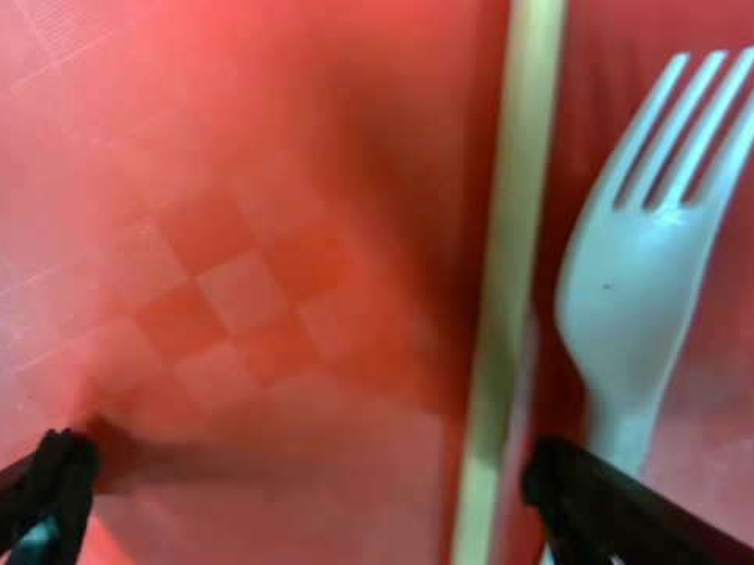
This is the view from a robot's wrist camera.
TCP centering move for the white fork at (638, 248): Right by 6 centimeters, up by 4 centimeters
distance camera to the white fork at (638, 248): 8 centimeters
